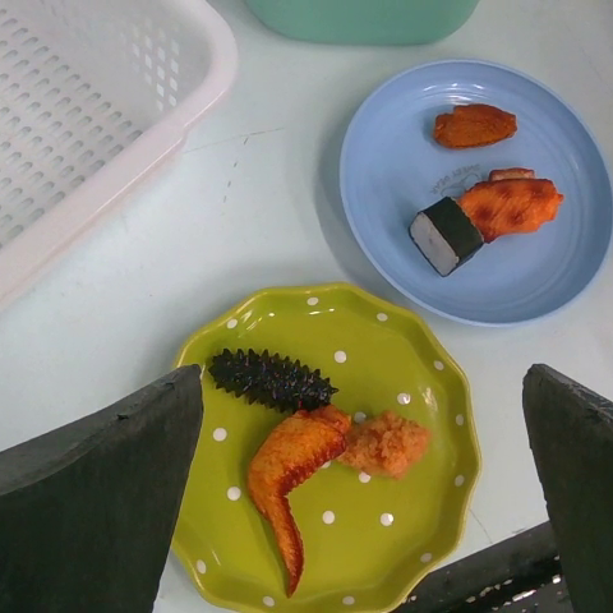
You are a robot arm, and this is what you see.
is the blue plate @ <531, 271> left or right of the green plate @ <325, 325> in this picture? right
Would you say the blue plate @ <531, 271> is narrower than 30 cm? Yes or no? Yes
